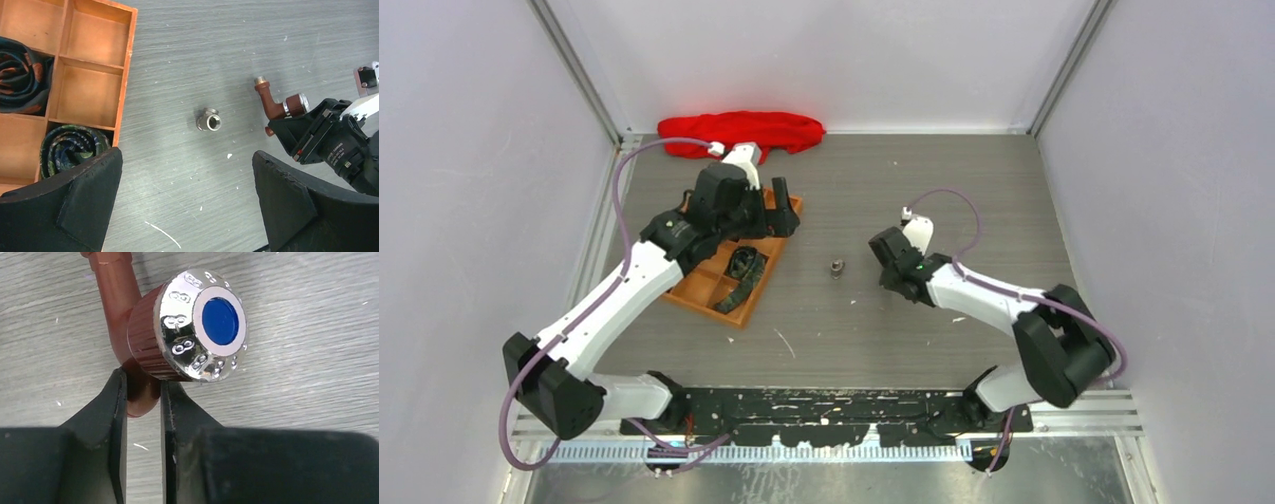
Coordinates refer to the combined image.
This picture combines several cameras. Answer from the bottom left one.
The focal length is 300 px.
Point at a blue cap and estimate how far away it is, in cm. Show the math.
Position in the image: (222, 321)
Edges: (220, 297), (220, 345)
Size in the image = 345 - 297 = 48 px
Real size ≈ 1.5 cm
Distance from the camera = focal length * real size / size in the image = 300 * 1.5 / 48 = 9.4 cm
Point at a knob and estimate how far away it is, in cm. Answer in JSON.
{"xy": [172, 338], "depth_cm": 9.1}
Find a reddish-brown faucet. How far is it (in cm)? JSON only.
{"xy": [120, 303], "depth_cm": 13.6}
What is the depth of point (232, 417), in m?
0.185
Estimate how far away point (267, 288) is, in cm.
16.9
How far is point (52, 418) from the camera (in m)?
0.201
